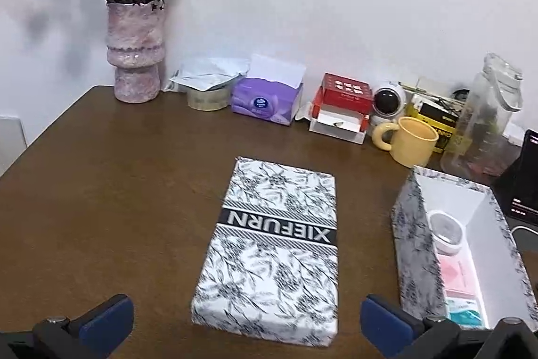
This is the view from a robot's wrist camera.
Q1. From the middle of the image, which direction, left or right, should a sideways sweep go so that it reaches the border having never met the yellow mug?
A1. left

Q2. In a horizontally flipped copy of this image, which side of the box lid would the pink packet seen at (459, 273) be on, right or left?
A2. left

Q3. Does `assert z(the box lid) >= z(the yellow mug)` pass, with z the distance along the camera's optical axis?
A3. no

Q4. A point one quarter of the way from the box lid toward the green packet seen at (466, 311) lies on which side of the box lid, right or left?
A4. right

Q5. If someone blew on the yellow mug from the side facing away from the middle of the photo, which way would it drift in the image, left or right?
A5. left

